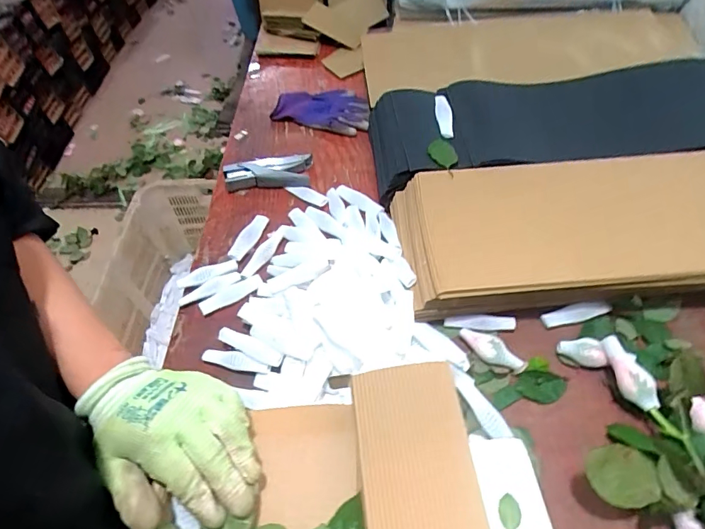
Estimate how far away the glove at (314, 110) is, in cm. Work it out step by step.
Opposite edges: (277, 98), (369, 117)
True size ≈ 17.7 cm
Apparent size = √((369 − 277)² + (117 − 98)²) = 94 px
Focal length ≈ 450 px
Distance from the camera = focal length × true size ÷ apparent size = 450 × 17.7 ÷ 94 = 84.7 cm
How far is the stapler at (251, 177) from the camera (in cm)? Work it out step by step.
Opposite edges: (222, 170), (311, 163)
True size ≈ 15.0 cm
Apparent size = √((311 − 222)² + (170 − 163)²) = 89 px
Distance from the camera = focal length × true size ÷ apparent size = 450 × 15.0 ÷ 89 = 75.8 cm
